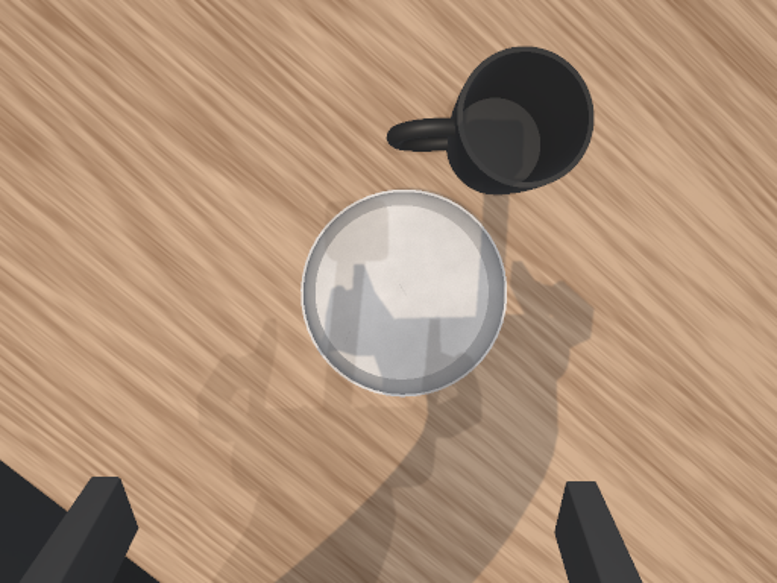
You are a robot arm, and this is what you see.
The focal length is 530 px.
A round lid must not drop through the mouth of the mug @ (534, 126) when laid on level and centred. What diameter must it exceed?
69 mm
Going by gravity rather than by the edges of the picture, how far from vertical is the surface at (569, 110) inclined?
3 degrees
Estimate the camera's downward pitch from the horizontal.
85 degrees
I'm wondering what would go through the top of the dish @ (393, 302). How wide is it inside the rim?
125 mm
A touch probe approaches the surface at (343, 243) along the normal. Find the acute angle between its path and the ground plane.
89 degrees
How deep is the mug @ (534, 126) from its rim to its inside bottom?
59 mm
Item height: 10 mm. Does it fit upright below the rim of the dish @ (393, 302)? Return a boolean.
true
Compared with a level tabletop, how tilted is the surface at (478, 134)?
0 degrees
